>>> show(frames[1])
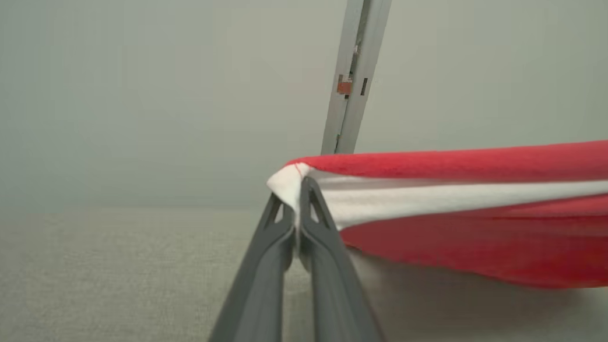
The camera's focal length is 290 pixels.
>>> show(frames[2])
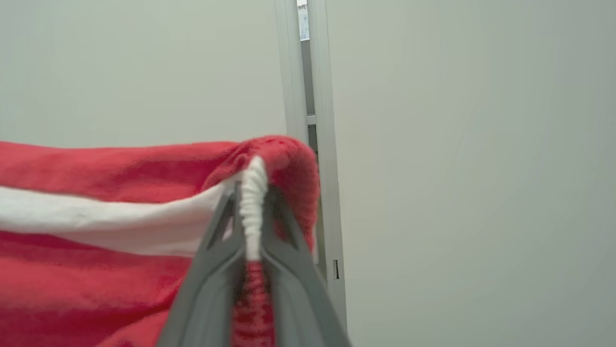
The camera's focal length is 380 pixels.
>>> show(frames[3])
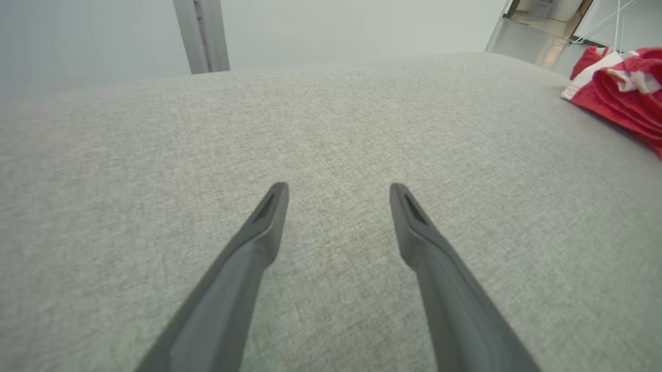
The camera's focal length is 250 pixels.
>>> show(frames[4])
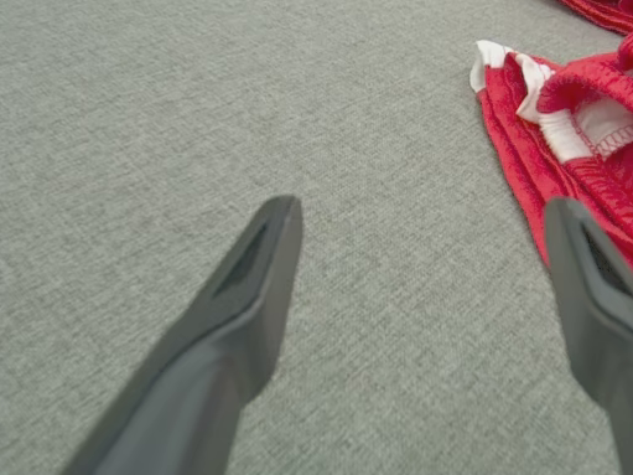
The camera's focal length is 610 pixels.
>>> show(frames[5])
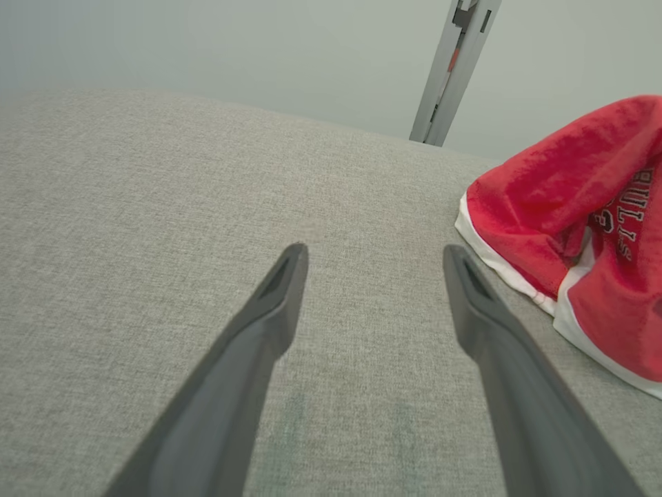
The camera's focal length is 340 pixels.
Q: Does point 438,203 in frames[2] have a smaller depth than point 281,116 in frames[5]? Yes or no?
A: no
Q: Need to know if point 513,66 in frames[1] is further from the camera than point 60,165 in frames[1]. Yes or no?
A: yes
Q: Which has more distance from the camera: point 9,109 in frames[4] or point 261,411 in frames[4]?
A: point 9,109 in frames[4]
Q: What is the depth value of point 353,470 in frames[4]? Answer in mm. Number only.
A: 129
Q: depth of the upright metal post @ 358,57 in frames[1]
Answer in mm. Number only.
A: 546
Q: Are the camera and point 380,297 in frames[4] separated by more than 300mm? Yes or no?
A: no
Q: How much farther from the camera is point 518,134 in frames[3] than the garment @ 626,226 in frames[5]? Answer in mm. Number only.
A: 45
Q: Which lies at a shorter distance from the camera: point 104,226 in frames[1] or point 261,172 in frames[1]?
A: point 104,226 in frames[1]
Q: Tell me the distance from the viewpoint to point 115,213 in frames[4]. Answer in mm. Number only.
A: 172
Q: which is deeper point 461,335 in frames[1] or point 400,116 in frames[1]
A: point 400,116 in frames[1]
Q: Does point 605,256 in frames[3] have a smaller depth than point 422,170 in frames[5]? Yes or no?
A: yes
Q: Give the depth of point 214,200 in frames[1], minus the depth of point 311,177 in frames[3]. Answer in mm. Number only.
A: 481
